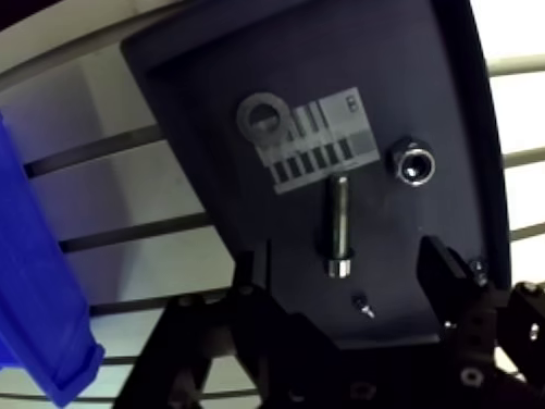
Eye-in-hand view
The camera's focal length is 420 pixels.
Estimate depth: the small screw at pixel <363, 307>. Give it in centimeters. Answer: Somewhere near 22.2cm.
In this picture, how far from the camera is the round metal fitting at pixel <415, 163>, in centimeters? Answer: Somewhere near 17.8cm.
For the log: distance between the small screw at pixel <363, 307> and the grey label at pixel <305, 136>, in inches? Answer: 4.1in
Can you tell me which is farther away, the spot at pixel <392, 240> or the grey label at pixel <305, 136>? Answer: Looks like the spot at pixel <392, 240>.
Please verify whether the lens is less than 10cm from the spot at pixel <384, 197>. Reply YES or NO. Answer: NO.
